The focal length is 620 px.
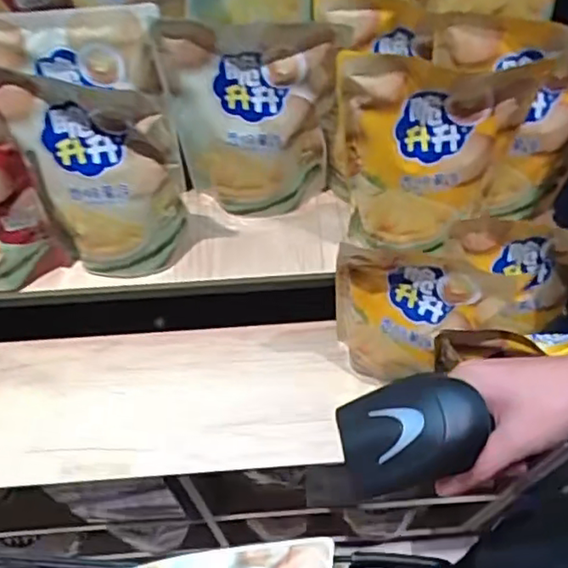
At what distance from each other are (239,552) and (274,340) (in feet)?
1.007

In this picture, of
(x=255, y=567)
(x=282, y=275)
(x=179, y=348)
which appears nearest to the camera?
(x=255, y=567)

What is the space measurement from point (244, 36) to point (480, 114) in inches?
9.88

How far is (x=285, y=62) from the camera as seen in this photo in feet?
2.124

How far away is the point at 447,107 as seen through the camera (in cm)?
62.7

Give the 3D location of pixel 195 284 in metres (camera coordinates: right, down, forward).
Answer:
(-0.111, 0.001, 0.783)

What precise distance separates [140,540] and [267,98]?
2.843 ft

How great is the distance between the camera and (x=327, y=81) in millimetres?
681

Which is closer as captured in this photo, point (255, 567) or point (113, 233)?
point (255, 567)

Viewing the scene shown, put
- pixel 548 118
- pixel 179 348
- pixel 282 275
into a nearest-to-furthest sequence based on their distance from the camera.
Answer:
pixel 548 118 → pixel 282 275 → pixel 179 348

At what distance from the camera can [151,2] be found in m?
0.617

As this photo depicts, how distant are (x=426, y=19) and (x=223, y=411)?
53.1 cm

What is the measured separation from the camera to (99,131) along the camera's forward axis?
2.092 feet

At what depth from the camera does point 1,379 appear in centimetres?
85.2

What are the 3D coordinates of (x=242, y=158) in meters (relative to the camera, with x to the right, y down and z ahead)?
(-0.049, -0.149, 0.735)

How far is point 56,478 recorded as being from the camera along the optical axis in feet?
2.539

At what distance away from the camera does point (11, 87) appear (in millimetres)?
593

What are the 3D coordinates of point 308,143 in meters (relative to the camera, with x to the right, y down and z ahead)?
(0.030, -0.172, 0.757)

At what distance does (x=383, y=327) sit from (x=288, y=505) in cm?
44.2

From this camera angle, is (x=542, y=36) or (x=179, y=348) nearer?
(x=542, y=36)

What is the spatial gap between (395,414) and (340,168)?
0.446 m

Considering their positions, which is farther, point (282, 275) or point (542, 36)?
point (282, 275)

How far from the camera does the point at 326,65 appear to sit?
0.654 m
